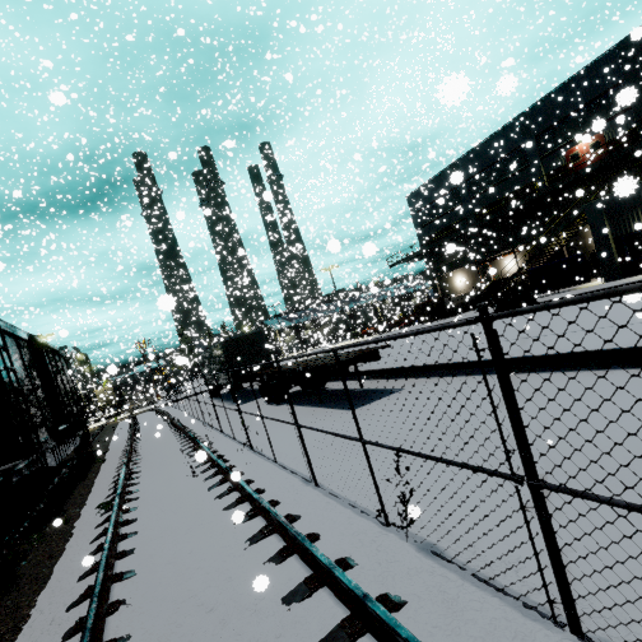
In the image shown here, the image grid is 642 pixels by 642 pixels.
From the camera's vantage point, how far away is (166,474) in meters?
9.87

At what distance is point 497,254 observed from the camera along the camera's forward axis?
130 ft

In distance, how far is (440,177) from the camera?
1789 inches

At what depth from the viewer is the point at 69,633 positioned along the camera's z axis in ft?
13.0

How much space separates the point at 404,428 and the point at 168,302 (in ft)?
22.0

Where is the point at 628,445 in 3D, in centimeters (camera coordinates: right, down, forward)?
(410, 167, 525)

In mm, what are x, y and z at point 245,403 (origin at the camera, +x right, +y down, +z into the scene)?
(-4538, 5028, 24155)

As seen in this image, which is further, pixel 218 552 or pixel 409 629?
pixel 218 552

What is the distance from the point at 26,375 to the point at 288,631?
11385 mm

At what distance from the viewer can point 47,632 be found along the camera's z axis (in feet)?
13.9

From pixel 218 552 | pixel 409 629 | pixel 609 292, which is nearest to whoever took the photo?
pixel 609 292

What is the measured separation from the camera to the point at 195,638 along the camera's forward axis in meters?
3.31

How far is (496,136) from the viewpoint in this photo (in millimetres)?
38516

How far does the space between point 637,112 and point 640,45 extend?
4.00 meters

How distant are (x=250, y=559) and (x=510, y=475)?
10.6 ft

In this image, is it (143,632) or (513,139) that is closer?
(143,632)

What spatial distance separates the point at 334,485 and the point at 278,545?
5.45ft

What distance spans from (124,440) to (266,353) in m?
9.01

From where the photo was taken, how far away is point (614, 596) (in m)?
2.58

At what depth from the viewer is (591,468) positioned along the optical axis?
468 cm

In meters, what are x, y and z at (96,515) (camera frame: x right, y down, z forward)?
(-4.67, 4.06, 8.20)

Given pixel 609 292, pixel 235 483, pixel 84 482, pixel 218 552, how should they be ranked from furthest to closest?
pixel 84 482, pixel 235 483, pixel 218 552, pixel 609 292

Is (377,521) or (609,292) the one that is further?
(377,521)
